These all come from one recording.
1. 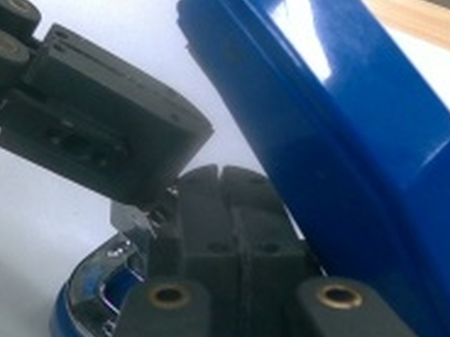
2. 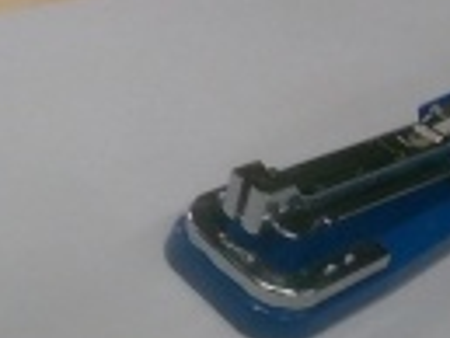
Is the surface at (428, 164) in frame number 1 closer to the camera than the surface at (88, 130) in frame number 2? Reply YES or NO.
YES
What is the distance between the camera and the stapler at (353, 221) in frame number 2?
24.4 cm
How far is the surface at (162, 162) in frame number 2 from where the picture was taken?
28.8 cm
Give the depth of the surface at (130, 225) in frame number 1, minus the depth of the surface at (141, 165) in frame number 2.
-16.5 cm
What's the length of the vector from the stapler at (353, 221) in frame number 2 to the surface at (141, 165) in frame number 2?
8.4 cm
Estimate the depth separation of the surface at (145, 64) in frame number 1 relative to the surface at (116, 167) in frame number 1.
13.0 cm
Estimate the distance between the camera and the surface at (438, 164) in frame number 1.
7.3 cm
